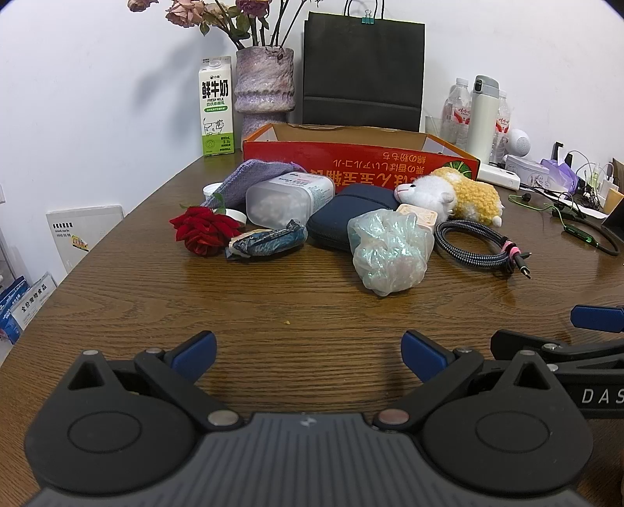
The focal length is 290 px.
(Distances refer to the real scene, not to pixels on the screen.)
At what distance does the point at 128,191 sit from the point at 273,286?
80.6 cm

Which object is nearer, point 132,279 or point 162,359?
point 162,359

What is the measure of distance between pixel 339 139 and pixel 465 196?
12.93 inches

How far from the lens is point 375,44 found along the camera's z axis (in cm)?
47.5

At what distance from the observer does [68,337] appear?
152 millimetres

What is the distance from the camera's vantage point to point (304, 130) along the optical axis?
0.543 m

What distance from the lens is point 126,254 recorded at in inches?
9.76

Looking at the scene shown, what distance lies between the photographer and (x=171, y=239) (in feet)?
0.897

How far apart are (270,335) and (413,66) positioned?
1.964 ft

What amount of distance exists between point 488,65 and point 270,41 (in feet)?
1.889

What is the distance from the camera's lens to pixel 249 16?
15.87 inches

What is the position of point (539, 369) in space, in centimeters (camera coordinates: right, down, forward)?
(7.5, 3.5, 6.8)

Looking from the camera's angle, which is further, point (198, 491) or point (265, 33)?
point (265, 33)

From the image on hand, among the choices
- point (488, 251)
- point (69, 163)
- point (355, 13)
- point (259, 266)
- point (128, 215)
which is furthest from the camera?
point (69, 163)

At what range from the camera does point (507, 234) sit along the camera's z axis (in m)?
0.308

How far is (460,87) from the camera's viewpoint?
57.0 cm

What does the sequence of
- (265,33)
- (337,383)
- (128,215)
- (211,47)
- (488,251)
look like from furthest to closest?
1. (211,47)
2. (265,33)
3. (128,215)
4. (488,251)
5. (337,383)

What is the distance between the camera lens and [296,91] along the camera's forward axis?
60.5cm

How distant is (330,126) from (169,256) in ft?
1.404

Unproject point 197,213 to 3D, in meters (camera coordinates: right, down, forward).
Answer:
(-0.090, -0.039, 0.220)

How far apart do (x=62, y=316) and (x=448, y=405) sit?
25.8cm

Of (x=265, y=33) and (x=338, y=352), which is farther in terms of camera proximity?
(x=265, y=33)

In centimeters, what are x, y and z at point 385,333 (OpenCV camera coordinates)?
(4.8, 4.5, 17.5)
